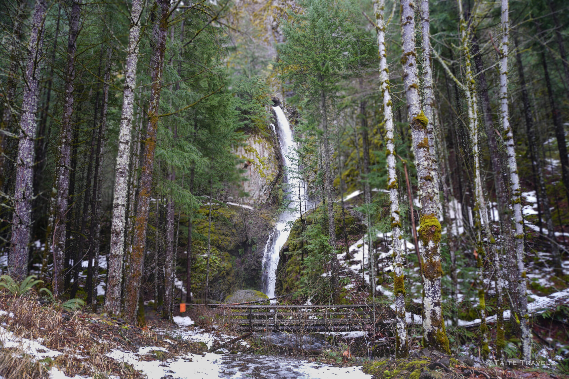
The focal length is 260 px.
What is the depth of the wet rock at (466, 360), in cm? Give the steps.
Opposite edges: (456, 356), (473, 365)
Actual size ≈ 30.2 cm
Size in the image = √((473 − 456)² + (365 − 356)²) = 19 px
Distance = focal length × actual size / size in the image = 260 × 30.2 / 19 = 413.3 cm
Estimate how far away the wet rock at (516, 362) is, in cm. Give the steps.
Opposite edges: (505, 363), (525, 362)
Actual size ≈ 39.3 cm
Size in the image = √((525 − 505)² + (363 − 362)²) = 20 px
Distance = focal length × actual size / size in the image = 260 × 39.3 / 20 = 510.9 cm
